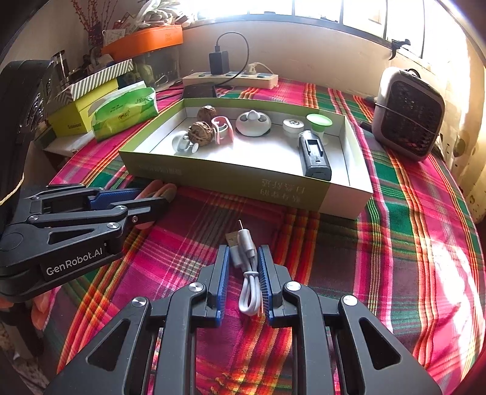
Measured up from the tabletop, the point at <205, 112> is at 2.6 centimeters.
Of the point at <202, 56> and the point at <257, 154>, the point at <202, 56> is higher.
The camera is 12.2 centimeters above the tabletop.
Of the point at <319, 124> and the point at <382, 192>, the point at <382, 192> is lower.
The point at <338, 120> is 2.8 centimeters above the tabletop.
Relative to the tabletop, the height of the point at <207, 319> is 4.4 centimeters.
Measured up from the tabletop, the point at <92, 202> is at 4.0 centimeters.
